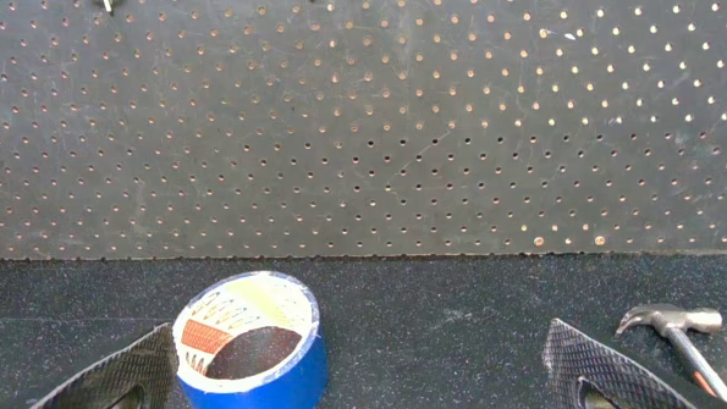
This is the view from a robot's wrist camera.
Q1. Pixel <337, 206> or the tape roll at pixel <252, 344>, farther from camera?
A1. Pixel <337, 206>.

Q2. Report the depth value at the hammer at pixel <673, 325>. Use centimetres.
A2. 26cm.

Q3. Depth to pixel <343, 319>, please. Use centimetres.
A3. 30cm.

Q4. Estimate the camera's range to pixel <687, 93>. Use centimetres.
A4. 30cm.

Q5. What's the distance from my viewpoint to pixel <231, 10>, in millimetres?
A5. 292mm.

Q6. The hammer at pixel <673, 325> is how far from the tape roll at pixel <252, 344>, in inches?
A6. 11in.

